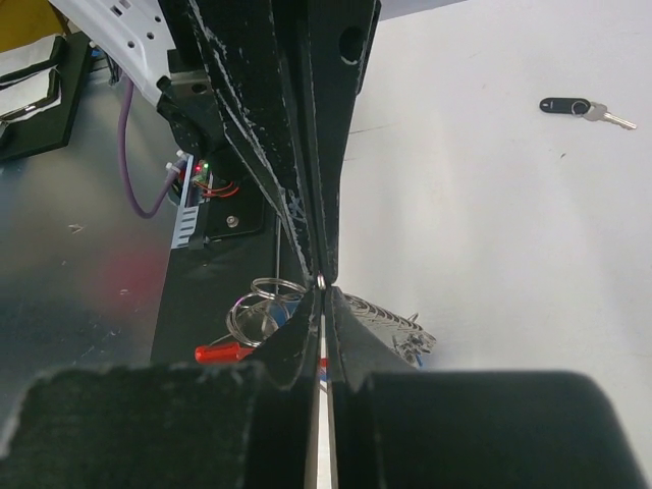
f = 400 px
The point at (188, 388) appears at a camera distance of 3.3 centimetres.
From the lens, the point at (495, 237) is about 37.8 centimetres away.
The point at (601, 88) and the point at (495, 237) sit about 21.9 centimetres from each other.
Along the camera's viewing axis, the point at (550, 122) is 42.2 centimetres out.
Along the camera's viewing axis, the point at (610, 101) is 41.6 centimetres out.
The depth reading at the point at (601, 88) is 42.7 centimetres.
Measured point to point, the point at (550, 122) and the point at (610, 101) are 6.5 centimetres apart.
